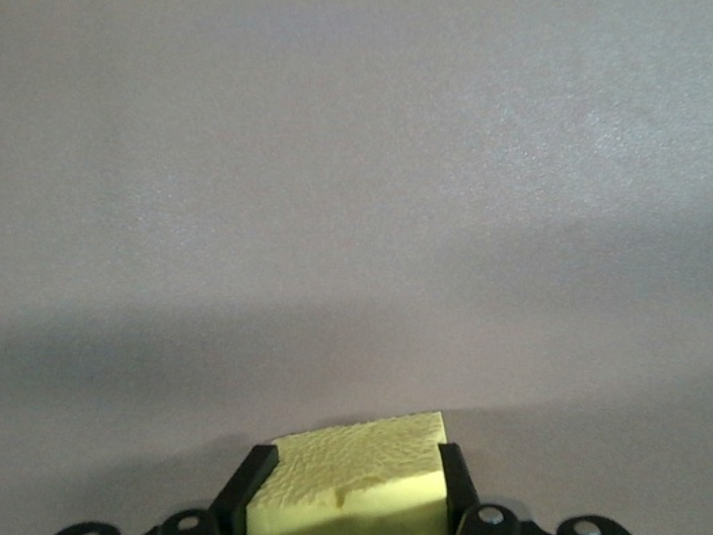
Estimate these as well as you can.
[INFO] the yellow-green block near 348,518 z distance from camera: 124 mm.
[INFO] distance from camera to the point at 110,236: 185 mm.
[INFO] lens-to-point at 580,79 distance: 170 mm.
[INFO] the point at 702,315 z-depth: 170 mm.
